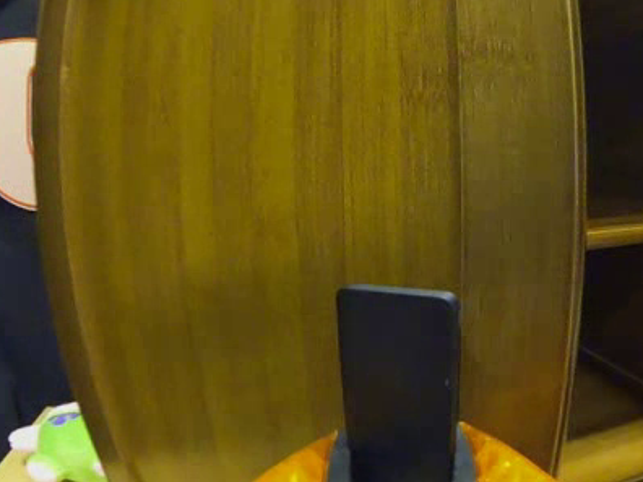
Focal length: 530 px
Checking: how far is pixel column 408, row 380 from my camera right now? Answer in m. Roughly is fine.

0.12 m

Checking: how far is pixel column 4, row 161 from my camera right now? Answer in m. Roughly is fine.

0.75 m

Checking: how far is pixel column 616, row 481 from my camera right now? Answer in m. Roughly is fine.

0.39 m

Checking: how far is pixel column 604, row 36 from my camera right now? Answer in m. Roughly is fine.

0.50 m

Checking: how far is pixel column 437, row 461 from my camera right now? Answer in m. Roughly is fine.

0.11 m

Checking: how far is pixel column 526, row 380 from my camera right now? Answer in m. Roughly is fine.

0.13 m

